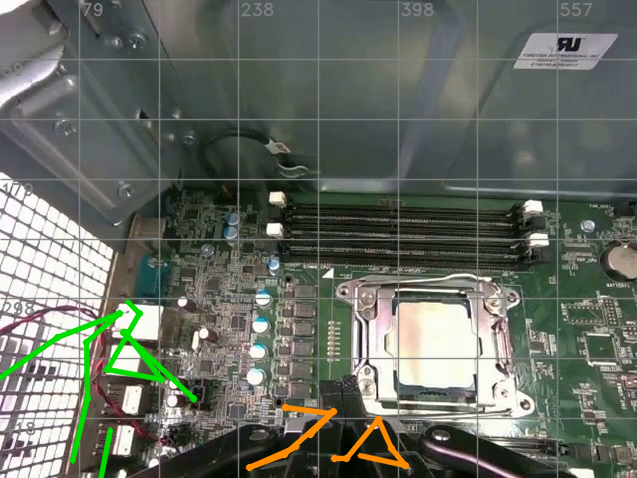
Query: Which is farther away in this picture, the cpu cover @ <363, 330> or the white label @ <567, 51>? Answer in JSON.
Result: {"result": "cpu cover"}
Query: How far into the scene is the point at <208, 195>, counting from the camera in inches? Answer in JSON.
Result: {"result_in": 9.8}
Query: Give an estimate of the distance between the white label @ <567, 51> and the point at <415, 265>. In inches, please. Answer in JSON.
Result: {"result_in": 4.9}
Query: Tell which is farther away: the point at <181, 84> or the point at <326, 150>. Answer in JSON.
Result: {"result": "point at <326, 150>"}
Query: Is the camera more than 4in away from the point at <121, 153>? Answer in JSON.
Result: {"result": true}
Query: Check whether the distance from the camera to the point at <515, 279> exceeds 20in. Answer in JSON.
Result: {"result": false}
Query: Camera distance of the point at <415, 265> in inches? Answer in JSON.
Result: {"result_in": 9.0}
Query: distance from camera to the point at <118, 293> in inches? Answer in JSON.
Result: {"result_in": 7.8}
